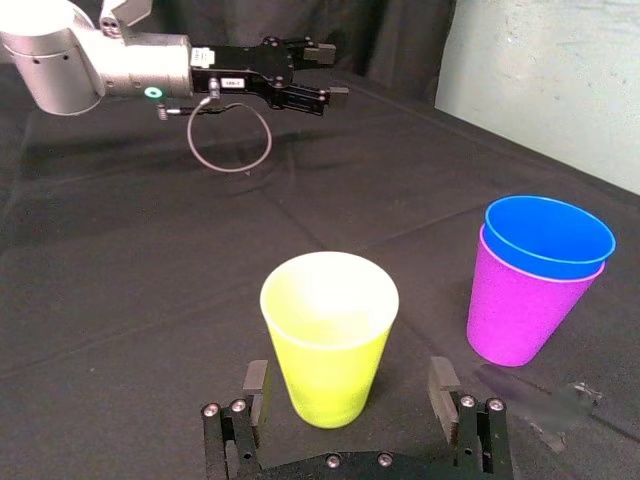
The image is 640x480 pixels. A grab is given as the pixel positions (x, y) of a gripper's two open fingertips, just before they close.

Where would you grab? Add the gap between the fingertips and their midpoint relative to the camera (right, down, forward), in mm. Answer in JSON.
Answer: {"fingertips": [[245, 334], [413, 337]], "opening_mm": 85, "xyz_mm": [3, 45, 200]}

